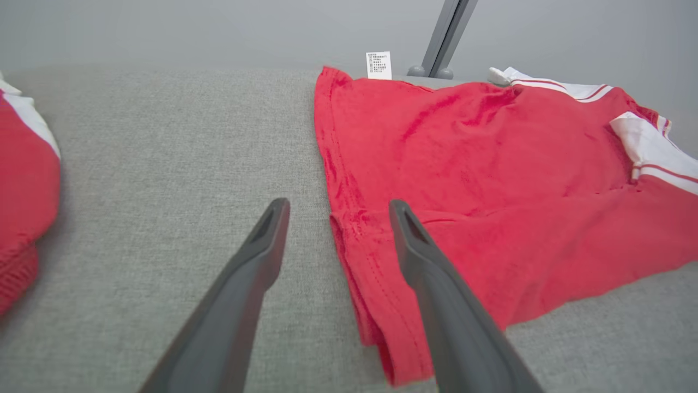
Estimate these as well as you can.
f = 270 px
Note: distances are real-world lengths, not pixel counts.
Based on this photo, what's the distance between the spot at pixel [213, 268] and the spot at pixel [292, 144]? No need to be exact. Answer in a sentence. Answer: They're about 10 cm apart.
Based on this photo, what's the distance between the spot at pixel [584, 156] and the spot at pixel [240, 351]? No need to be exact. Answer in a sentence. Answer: They're about 31 cm apart.
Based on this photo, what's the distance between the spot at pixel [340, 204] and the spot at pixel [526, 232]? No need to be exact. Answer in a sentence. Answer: They're about 12 cm apart.
